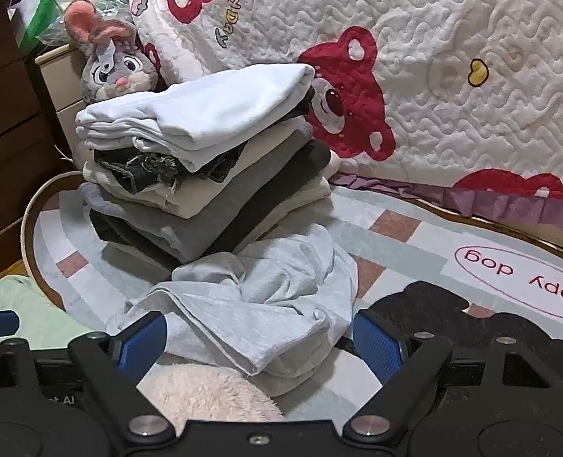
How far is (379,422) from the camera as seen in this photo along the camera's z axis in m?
0.06

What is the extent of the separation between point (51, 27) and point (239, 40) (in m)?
0.52

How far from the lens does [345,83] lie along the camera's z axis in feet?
2.02

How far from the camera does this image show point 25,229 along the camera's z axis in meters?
0.63

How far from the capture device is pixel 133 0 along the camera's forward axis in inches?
34.25

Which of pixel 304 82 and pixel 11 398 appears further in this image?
pixel 304 82

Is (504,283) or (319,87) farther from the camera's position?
(319,87)

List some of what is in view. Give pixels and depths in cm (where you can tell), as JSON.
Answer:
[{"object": "crumpled light grey garment", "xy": [264, 302]}, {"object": "red-bear quilt", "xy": [465, 35], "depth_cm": 42.8}, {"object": "cartoon rug", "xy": [536, 286], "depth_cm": 43.9}, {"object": "plush rabbit", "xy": [112, 60], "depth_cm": 77.9}]

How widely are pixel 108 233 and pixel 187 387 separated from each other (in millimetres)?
427

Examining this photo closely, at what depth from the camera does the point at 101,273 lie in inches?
23.40

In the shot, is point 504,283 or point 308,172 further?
point 308,172

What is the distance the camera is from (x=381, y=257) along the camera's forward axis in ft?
1.77

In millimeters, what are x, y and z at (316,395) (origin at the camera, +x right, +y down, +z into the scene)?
(39, 180, 376)

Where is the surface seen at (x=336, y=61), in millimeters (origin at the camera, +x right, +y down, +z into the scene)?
(99, -290, 602)

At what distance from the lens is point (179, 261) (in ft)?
1.64

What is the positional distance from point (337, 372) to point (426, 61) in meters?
0.45

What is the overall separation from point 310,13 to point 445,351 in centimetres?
65.0

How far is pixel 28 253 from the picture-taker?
61.9cm
